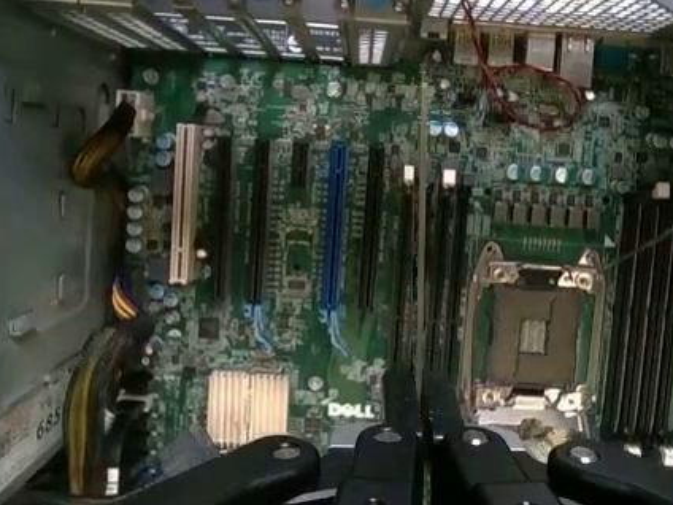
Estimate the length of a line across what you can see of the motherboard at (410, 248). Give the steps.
Physical size ~ 30.0 cm
Edges: (125, 256), (662, 242)
Size in the image = sqrt((662 - 125)**2 + (256 - 242)**2) = 537 px
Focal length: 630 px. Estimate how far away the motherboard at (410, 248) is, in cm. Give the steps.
Distance = focal length * physical size / size in the image = 630 * 30.0 / 537 = 35.2 cm
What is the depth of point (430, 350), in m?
0.353
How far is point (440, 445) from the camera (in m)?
0.112
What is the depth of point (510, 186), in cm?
34.7
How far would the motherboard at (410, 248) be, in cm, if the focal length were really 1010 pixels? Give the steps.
Distance = focal length * physical size / size in the image = 1010 * 30.0 / 537 = 56.4 cm
